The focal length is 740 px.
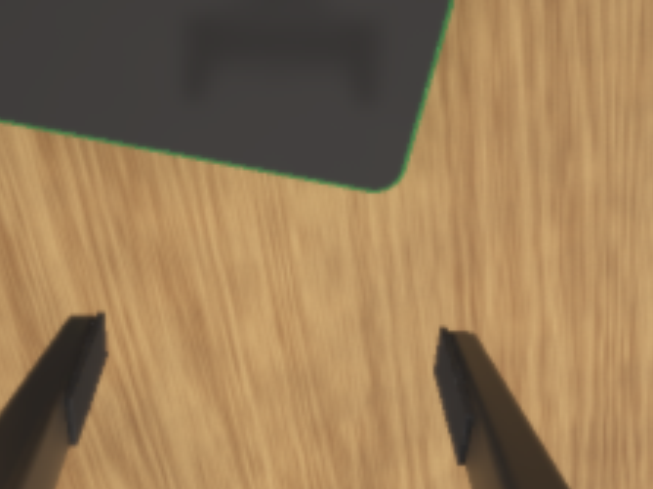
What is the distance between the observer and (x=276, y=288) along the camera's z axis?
0.28 m

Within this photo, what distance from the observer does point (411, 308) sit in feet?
0.92

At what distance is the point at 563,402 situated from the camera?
1.000ft

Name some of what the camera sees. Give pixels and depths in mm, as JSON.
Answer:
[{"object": "phone", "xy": [183, 33], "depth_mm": 220}]

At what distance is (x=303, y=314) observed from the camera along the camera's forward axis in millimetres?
281

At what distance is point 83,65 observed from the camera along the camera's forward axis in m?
0.22

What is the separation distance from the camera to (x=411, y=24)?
22.2cm

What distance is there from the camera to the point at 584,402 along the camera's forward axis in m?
0.30

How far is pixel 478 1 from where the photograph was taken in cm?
22.8
